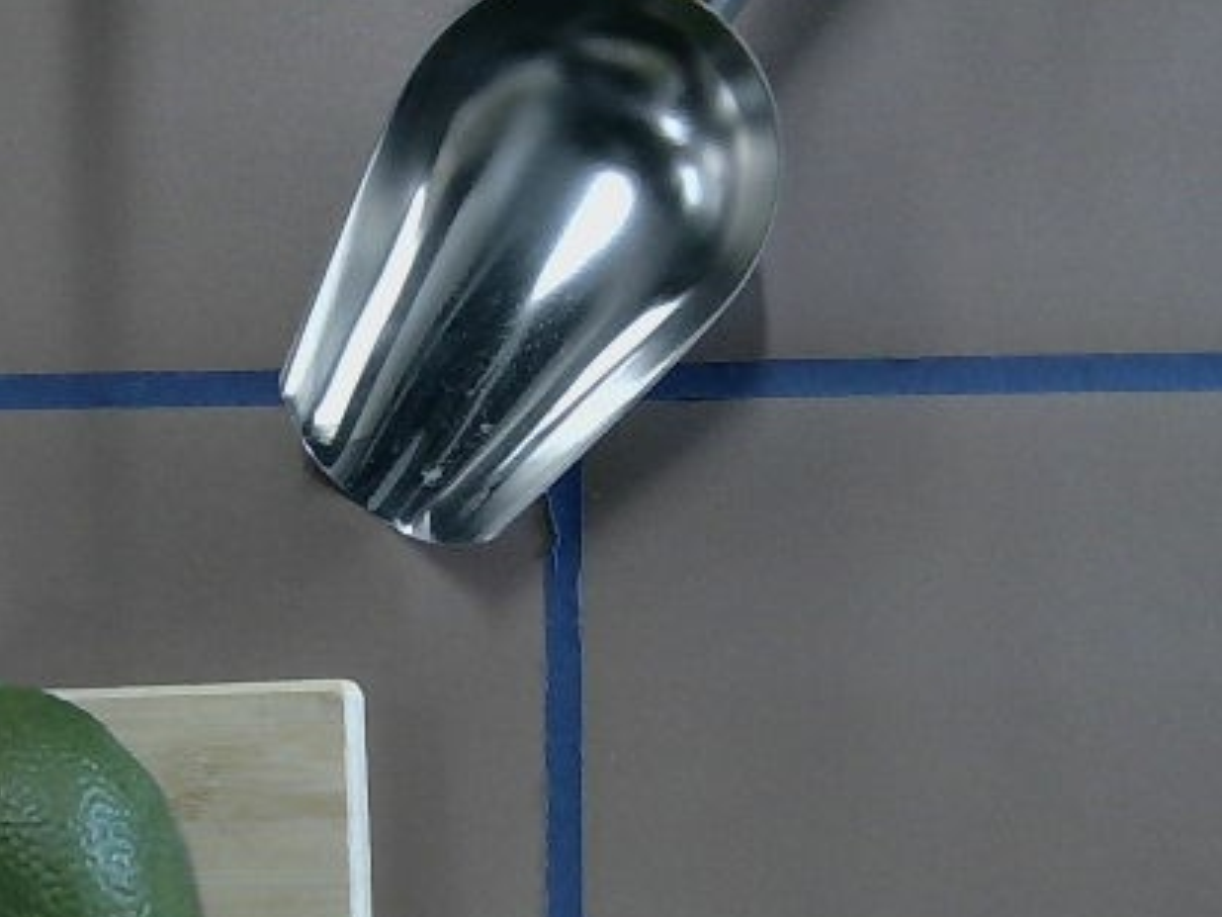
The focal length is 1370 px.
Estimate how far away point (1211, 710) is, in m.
0.355
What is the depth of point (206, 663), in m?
0.376
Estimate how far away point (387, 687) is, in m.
0.371
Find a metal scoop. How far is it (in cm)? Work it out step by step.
Location: (570, 182)
Edge pixels: (405, 95), (752, 269)
Span in pixels = √((752 − 405)² + (269 − 95)²) = 388 px
Physical span ≈ 9.6 cm
Depth = focal length × physical span ÷ span in pixels = 1370 × 9.6 ÷ 388 = 33.9 cm
